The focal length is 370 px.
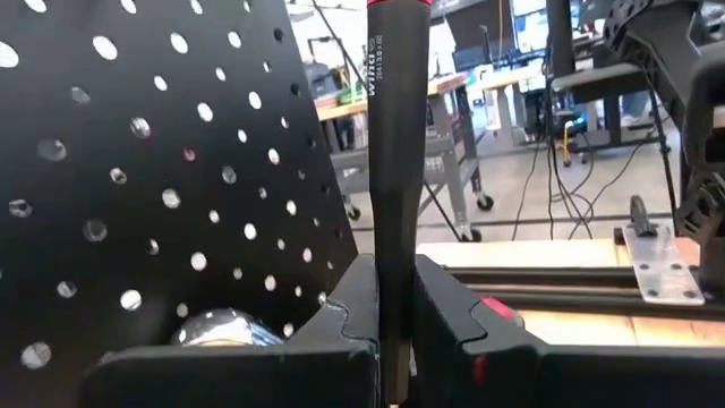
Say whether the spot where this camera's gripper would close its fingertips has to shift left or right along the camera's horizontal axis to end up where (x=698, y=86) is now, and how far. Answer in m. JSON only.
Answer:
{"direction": "right", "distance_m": 0.150}

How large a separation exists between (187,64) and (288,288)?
0.106 metres

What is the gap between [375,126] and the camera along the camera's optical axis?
0.079 m

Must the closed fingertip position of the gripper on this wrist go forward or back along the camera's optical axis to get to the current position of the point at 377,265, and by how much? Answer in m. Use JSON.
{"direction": "back", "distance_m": 0.018}

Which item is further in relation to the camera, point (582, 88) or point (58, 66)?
point (582, 88)

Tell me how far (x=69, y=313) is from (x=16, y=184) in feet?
0.130

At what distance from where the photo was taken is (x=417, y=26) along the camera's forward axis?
0.236 feet

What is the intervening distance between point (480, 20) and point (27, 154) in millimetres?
5328

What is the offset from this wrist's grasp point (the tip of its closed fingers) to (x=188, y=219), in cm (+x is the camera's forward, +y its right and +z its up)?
(3.0, -7.8, 1.5)

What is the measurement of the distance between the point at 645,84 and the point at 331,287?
0.884 meters

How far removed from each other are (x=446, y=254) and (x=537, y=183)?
8.470 feet

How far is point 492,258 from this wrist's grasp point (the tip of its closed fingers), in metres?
0.517

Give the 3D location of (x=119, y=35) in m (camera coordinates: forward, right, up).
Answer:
(0.122, -0.083, 0.058)

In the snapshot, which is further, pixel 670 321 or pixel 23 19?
pixel 670 321

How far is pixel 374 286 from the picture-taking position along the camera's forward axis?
81 millimetres

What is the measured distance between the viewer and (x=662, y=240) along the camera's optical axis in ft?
1.556

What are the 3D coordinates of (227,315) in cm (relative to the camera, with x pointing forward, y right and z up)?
(13.1, -5.0, -3.9)

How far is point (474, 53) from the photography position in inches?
189.43

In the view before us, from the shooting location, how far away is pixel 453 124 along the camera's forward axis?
2.111 meters

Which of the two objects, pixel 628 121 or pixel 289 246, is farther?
pixel 628 121

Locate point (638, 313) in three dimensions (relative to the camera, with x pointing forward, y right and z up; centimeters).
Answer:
(39.6, 29.7, -11.5)

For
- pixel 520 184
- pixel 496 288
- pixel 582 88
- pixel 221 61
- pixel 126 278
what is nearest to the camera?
pixel 126 278

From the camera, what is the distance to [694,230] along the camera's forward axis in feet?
1.184

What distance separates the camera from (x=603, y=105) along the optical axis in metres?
3.250

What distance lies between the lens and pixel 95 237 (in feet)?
0.380

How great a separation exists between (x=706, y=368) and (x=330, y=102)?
2541 millimetres

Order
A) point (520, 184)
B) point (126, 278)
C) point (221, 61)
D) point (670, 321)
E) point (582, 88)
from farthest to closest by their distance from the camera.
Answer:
point (520, 184), point (582, 88), point (670, 321), point (221, 61), point (126, 278)
